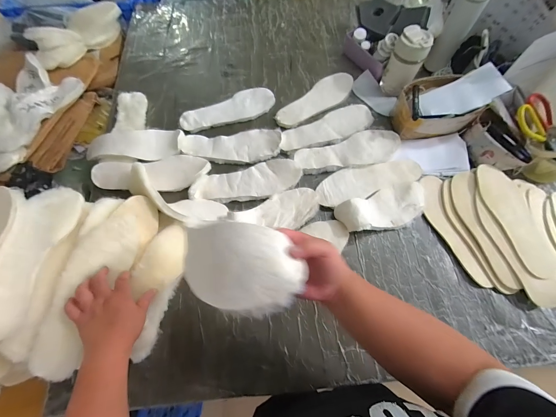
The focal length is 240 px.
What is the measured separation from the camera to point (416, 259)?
0.549 metres

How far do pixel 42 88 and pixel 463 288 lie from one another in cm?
119.2

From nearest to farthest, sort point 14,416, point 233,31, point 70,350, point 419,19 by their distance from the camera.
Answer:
point 70,350, point 14,416, point 419,19, point 233,31

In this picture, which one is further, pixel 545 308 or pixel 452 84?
pixel 452 84

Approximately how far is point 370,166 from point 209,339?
1.774 ft

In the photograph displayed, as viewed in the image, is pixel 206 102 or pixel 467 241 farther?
pixel 206 102

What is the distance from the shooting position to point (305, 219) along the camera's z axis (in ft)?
1.870

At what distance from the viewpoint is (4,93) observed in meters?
0.682

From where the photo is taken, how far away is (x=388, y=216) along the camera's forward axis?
0.573 meters

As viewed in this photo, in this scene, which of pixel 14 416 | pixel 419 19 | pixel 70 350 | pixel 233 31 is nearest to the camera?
pixel 70 350

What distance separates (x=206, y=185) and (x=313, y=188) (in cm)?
26.6

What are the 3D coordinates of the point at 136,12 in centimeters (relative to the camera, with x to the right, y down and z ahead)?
(-49.4, -68.7, 85.8)

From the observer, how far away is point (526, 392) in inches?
9.41

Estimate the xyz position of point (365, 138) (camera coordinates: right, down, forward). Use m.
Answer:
(0.227, -0.183, 0.638)

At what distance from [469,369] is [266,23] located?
1020 mm

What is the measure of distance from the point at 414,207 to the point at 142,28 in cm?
101.2

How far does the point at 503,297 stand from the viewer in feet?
1.666

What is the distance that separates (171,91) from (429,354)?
2.775ft

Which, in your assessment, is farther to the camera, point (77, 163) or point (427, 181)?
point (77, 163)

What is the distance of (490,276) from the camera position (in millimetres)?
518

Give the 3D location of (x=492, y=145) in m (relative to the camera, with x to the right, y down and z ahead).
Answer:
(0.507, -0.150, 0.580)

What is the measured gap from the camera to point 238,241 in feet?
0.872

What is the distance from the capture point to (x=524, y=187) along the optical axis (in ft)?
1.863
